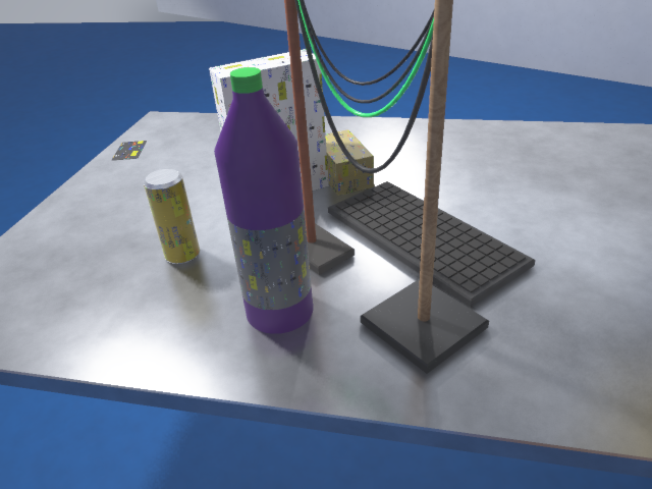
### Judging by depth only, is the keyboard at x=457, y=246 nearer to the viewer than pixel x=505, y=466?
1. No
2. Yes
2

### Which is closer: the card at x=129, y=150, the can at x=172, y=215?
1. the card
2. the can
2

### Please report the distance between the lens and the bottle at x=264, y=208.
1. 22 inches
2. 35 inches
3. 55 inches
1

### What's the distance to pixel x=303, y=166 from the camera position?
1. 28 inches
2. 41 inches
1

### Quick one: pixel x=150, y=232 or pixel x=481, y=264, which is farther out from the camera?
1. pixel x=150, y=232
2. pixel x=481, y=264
1

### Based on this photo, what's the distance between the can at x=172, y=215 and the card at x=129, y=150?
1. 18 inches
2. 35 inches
1

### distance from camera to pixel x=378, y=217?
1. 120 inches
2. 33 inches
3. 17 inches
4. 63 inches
2

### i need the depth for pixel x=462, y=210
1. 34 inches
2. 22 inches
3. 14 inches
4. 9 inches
1

